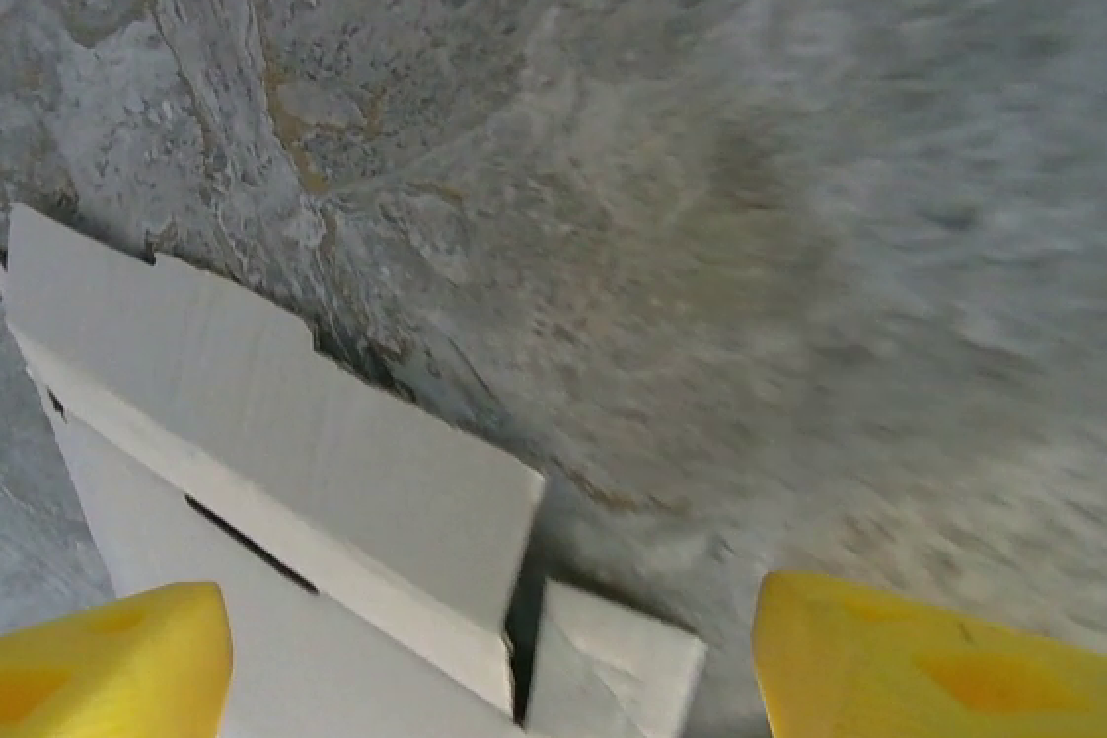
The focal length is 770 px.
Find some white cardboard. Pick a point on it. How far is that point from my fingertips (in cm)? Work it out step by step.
Where the fingertips would meet: at (492, 614), depth ≈ 9.3 cm
White cardboard: at (614, 671), depth ≈ 12.1 cm
Forward = object depth - fingertip depth = 12.1 - 9.3 = 2.8 cm
Right of the fingertips ≈ 2.0 cm
Down from the fingertips ≈ 2.0 cm
Distance = sqrt(forward^2 + right^2 + down^2) = sqrt(2.8^2 + 2.0^2 + 2.0^2) = 4.0 cm
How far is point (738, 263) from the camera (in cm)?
7.8
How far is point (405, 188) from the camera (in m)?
0.098
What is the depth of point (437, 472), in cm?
11.3
